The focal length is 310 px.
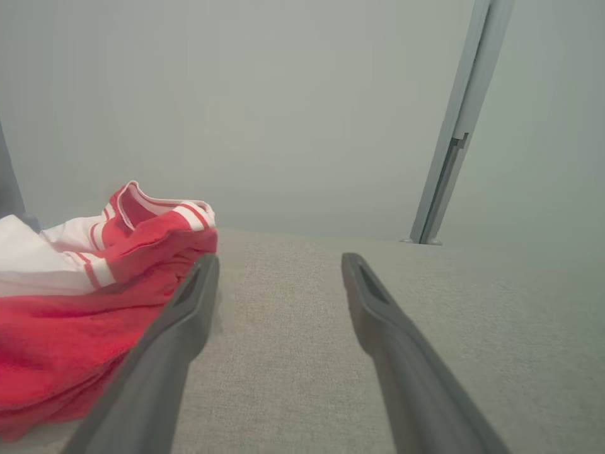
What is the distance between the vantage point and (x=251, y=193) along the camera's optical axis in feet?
2.345

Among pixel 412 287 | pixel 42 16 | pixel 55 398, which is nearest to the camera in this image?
pixel 55 398

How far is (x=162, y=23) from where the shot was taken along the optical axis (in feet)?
1.830

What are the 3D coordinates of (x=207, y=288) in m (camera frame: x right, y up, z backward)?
(-0.027, -0.018, -0.088)

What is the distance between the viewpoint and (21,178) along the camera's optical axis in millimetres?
673

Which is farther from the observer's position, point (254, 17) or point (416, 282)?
point (254, 17)

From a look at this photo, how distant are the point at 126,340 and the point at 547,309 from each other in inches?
15.82

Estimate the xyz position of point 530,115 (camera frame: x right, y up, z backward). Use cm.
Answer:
(48.6, 23.7, -66.6)

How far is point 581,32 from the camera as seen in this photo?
59.4 centimetres

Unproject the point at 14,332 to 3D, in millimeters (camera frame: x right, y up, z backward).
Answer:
(-161, -60, -161)

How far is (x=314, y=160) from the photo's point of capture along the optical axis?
689 millimetres

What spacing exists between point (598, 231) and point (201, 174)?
0.968 meters

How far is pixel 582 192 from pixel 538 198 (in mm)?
101

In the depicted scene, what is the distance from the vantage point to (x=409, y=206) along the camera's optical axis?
747mm

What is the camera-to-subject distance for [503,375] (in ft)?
0.823

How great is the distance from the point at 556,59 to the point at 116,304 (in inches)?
33.53

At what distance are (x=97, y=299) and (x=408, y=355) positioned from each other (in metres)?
0.194

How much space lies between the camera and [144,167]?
0.674 meters

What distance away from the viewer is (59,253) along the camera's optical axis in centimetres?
18.7

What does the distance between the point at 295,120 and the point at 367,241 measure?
1.070ft

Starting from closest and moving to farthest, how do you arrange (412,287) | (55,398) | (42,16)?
(55,398), (412,287), (42,16)

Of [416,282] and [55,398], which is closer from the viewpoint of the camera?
[55,398]

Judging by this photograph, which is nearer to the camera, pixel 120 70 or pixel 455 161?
pixel 120 70
